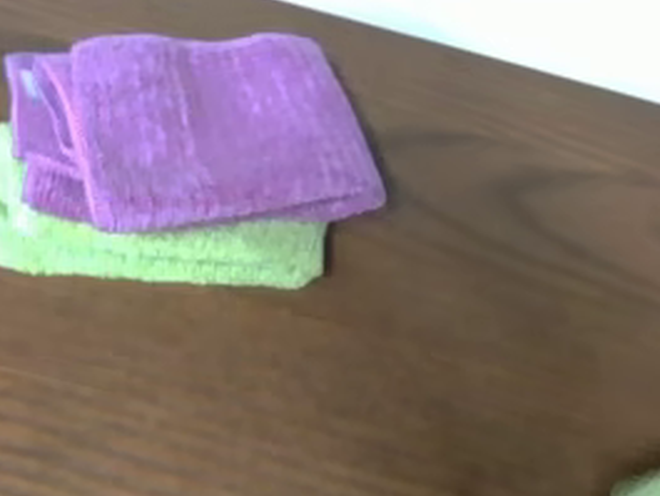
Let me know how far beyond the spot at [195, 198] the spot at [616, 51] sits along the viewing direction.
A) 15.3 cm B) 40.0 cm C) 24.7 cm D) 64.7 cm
A)
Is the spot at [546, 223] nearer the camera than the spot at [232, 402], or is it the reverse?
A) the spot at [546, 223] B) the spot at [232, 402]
B)
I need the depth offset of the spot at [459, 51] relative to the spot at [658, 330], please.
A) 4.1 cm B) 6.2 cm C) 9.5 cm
C)
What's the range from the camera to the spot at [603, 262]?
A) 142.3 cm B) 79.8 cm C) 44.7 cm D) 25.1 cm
C)
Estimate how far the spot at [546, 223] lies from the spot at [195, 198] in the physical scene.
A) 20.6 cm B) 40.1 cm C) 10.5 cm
A)
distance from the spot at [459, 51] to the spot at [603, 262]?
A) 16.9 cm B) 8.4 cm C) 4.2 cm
A)
